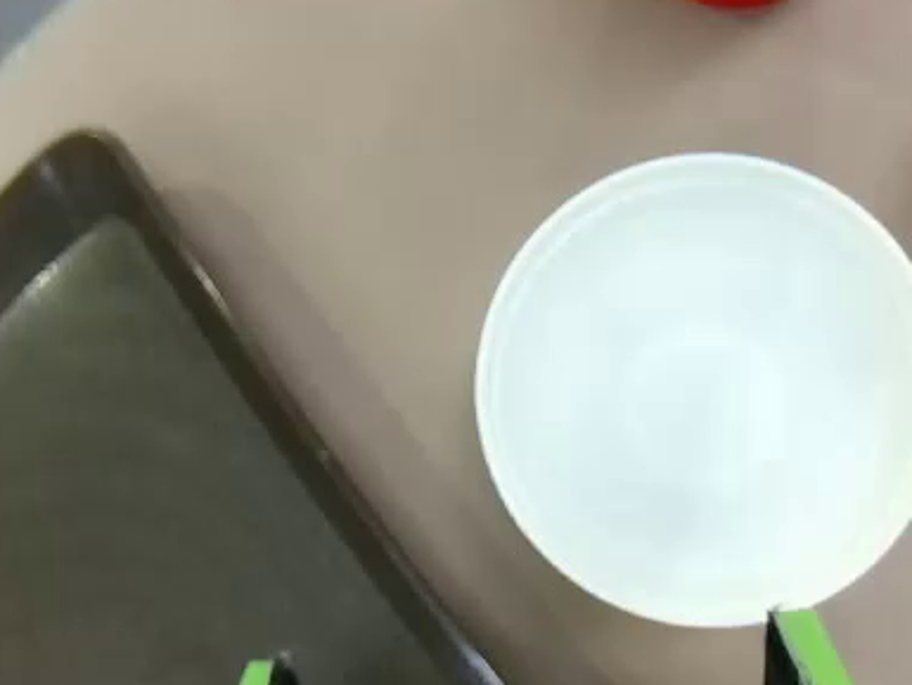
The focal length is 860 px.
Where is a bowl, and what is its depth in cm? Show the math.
Pixel: (711, 382)
Edges: (544, 222), (879, 558)
Apparent span = √((879 - 544)² + (558 - 222)²) = 474 px
Physical span ≈ 11.2 cm
Depth = focal length × physical span / apparent span = 860 × 11.2 / 474 = 20.3 cm
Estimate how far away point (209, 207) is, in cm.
28.1
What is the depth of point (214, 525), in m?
0.252
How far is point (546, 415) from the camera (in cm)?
20.4
